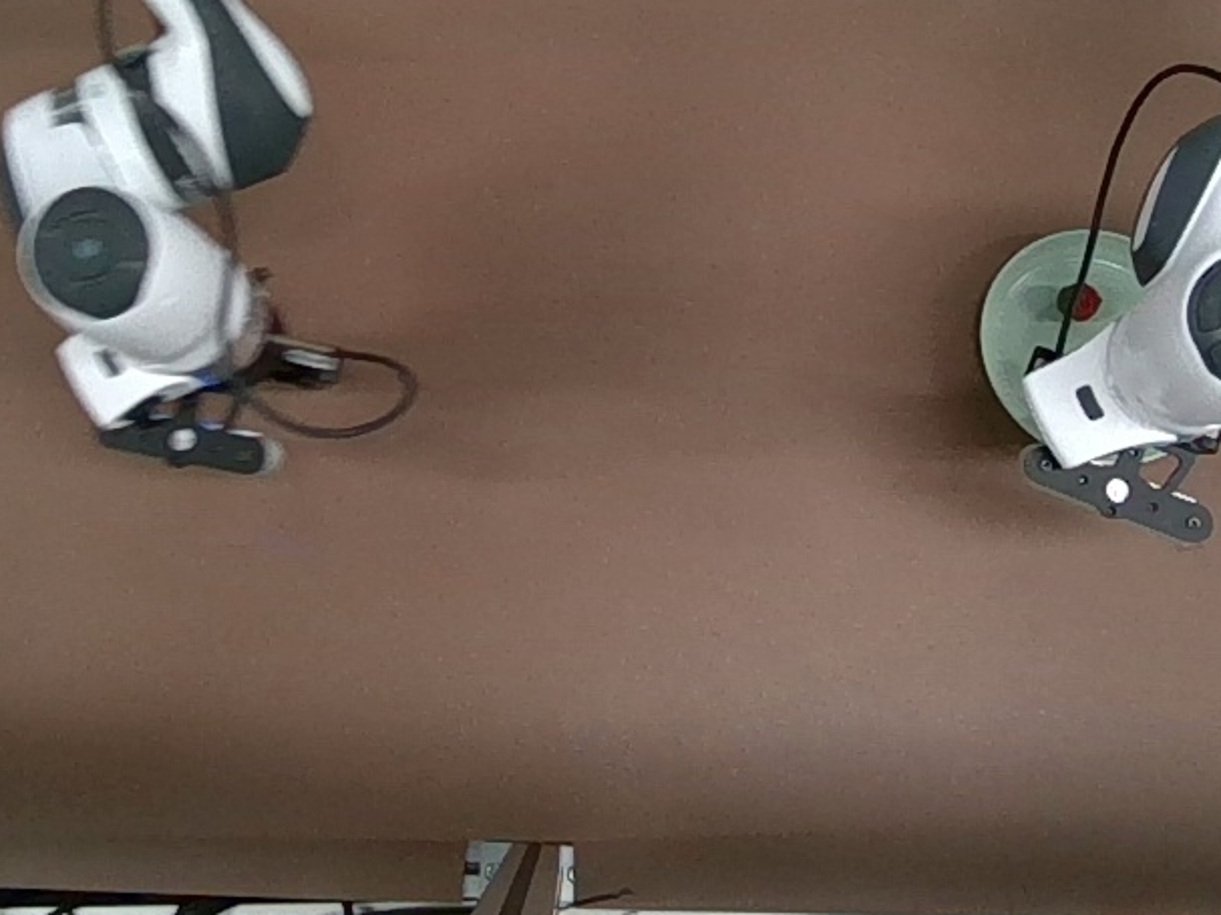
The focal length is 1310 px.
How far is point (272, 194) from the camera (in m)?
1.138
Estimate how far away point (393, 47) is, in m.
1.181
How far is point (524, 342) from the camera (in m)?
1.091
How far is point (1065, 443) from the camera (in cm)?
80.2
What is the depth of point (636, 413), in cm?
107.0
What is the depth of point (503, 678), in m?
1.003
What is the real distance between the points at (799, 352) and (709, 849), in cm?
39.0
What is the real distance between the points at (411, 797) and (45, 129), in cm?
55.9
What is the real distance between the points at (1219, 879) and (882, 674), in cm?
27.7
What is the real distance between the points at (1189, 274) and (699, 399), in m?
0.459
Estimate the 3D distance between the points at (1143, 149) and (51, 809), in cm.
103.7
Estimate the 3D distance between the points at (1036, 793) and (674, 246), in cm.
50.5
